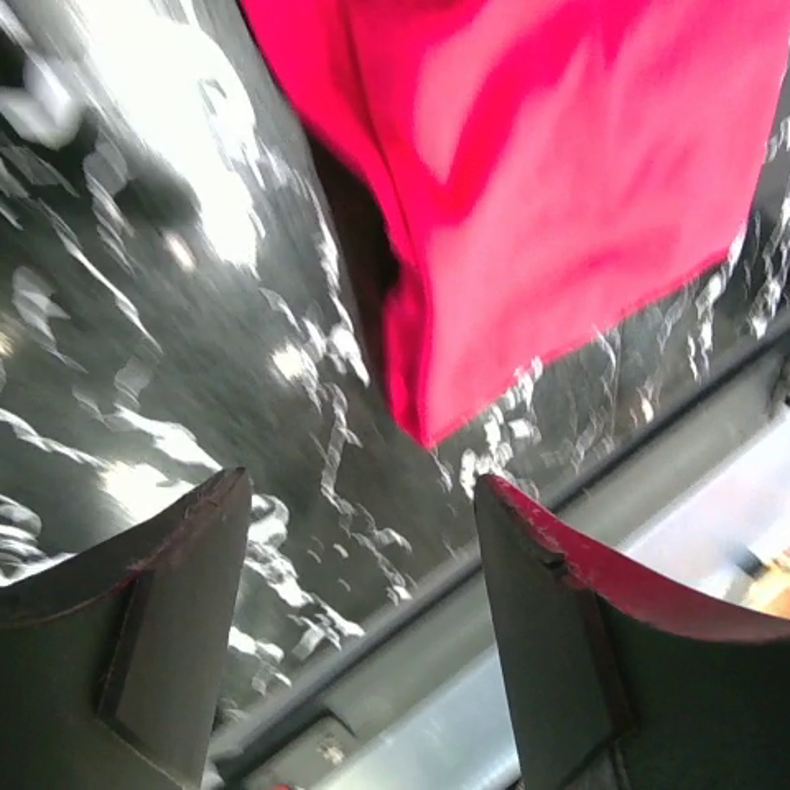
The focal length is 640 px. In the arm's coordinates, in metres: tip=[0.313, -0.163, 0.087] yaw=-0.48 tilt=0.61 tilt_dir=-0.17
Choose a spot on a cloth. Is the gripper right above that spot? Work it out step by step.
Cloth: at (558, 155)
Spot straight below the gripper: (224, 328)
Gap right in the picture ≈ 0.108 m
Gap up in the picture ≈ 0.042 m
Picture right, in the arm's axes = (cos(yaw), sin(yaw)) = (cos(-0.48), sin(-0.48)) = (0.887, -0.462)
Picture up, in the arm's axes = (-sin(yaw), cos(yaw)) = (0.462, 0.887)
Move = gap right * picture right + gap up * picture up = 0.108 * (0.887, -0.462) + 0.042 * (0.462, 0.887) = (0.115, -0.013) m
New position = tip + move = (0.313, -0.163) + (0.115, -0.013) = (0.428, -0.176) m
Distance to move = sqrt(0.115^2 + (-0.013)^2) = 0.116 m
Lined up (within 0.02 m)? 0.116 >= 0.02, so no
